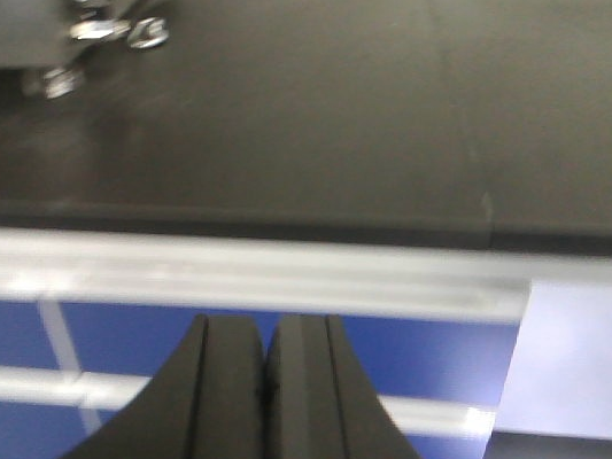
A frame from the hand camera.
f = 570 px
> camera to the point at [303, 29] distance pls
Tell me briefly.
66.0 cm.
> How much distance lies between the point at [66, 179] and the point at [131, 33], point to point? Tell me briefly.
~27.7 cm
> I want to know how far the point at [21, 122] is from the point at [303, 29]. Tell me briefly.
Roughly 33.2 cm.
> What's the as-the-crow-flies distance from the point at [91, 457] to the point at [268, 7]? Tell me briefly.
Best guess: 73.0 cm.
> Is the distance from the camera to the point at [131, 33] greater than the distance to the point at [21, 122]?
Yes.
